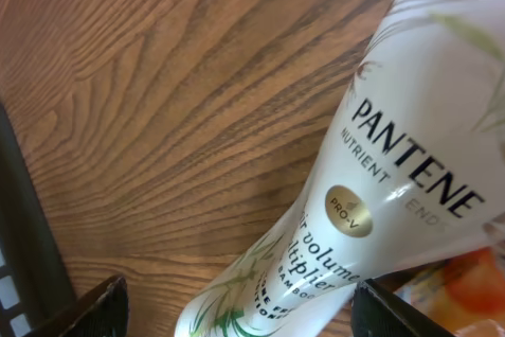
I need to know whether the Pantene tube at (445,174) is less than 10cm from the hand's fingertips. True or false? True.
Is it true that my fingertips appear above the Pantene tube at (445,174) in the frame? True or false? False.
